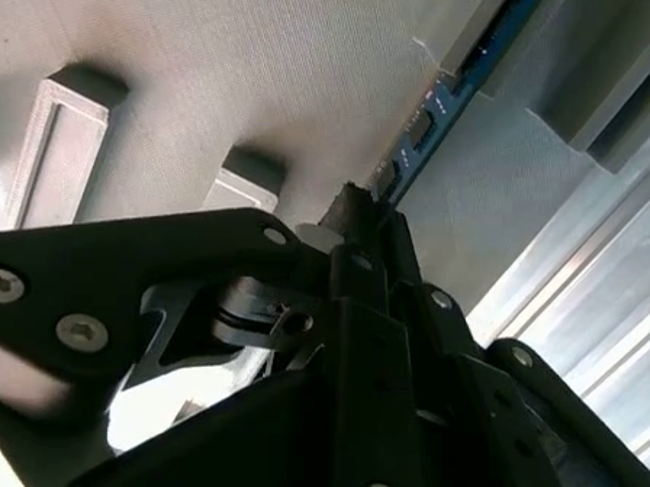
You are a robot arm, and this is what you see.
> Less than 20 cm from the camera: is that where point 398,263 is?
yes
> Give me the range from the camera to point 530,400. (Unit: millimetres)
approx. 112 mm
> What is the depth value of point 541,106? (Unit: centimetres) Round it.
approx. 15 cm
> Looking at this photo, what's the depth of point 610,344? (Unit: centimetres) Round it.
approx. 19 cm
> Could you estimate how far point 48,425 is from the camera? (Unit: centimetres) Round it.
approx. 7 cm
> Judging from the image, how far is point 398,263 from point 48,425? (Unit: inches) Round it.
approx. 3 in
